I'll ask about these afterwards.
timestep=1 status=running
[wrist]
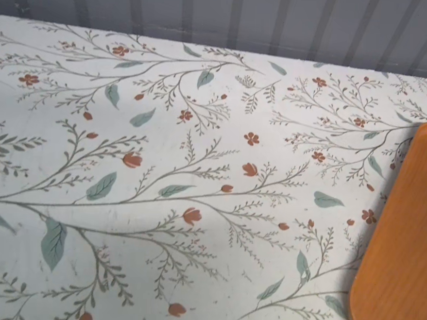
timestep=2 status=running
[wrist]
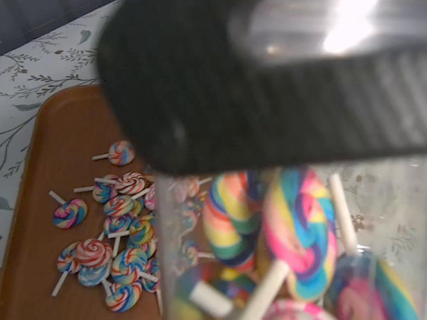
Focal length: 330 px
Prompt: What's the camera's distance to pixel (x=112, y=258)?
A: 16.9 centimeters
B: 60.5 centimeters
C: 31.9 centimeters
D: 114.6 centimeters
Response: C: 31.9 centimeters

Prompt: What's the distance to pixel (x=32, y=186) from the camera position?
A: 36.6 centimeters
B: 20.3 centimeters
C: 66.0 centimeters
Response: A: 36.6 centimeters

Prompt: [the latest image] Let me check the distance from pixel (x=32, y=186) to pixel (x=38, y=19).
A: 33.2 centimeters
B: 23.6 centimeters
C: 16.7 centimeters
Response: B: 23.6 centimeters

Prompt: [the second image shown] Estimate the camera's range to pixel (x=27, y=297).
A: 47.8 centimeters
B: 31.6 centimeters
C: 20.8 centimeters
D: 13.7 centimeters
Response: B: 31.6 centimeters

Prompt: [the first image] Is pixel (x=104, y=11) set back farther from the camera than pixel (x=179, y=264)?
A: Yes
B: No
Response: A: Yes

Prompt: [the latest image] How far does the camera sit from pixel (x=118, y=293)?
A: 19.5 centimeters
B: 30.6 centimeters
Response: B: 30.6 centimeters

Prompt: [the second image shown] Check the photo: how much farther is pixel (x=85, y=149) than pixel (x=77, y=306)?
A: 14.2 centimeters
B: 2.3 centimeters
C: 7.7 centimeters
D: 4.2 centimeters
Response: C: 7.7 centimeters

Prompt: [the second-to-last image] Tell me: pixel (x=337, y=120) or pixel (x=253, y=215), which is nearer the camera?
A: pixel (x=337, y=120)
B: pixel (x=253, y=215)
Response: B: pixel (x=253, y=215)

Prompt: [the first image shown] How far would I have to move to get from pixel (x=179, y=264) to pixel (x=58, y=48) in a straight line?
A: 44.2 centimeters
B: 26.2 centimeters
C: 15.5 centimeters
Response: B: 26.2 centimeters

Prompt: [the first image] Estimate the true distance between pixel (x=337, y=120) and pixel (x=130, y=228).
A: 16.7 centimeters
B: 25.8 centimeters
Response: B: 25.8 centimeters

